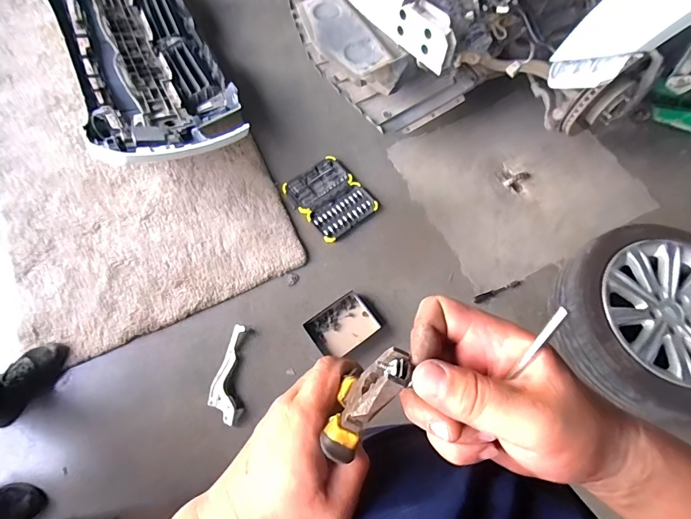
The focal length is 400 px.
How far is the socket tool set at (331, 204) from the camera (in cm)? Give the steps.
Opposite edges: (306, 171), (356, 226)
Real size ≈ 30.5 cm
Apparent size = √((356 − 306)² + (226 − 171)²) = 74 px
Distance from the camera = focal length × real size ÷ apparent size = 400 × 30.5 ÷ 74 = 164.9 cm
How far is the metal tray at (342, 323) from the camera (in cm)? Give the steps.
Opposite edges: (317, 348), (373, 309)
Real size ≈ 24.1 cm
Apparent size = √((373 − 317)² + (348 − 309)²) = 68 px
Distance from the camera = focal length × real size ÷ apparent size = 400 × 24.1 ÷ 68 = 141.8 cm
